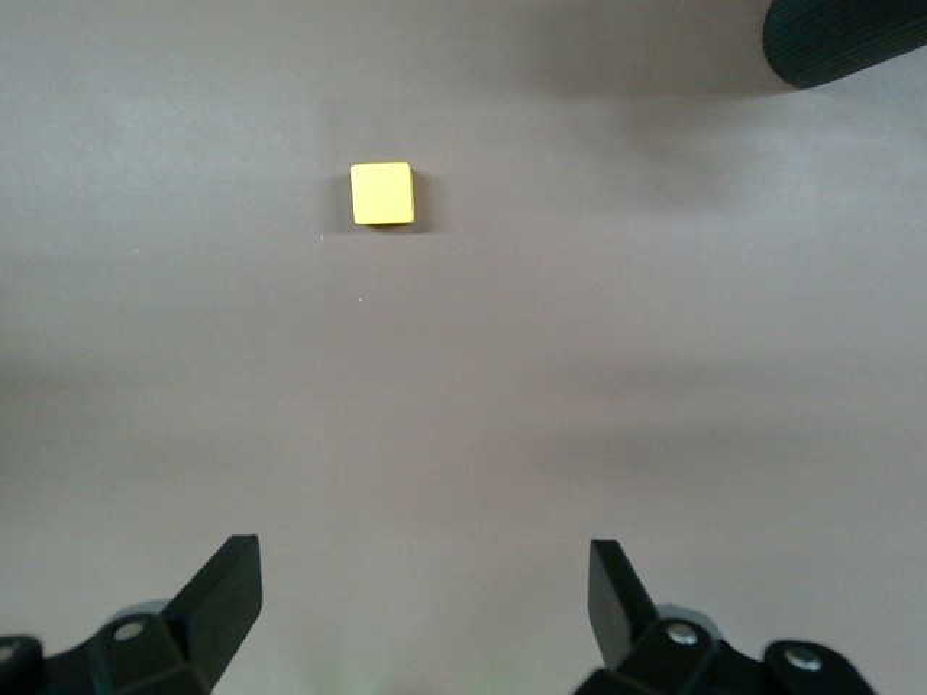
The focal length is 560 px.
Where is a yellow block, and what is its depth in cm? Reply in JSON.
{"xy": [384, 193], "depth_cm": 46.9}
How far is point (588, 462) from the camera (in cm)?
58.6
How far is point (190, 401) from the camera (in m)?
0.555
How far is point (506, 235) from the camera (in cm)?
53.4
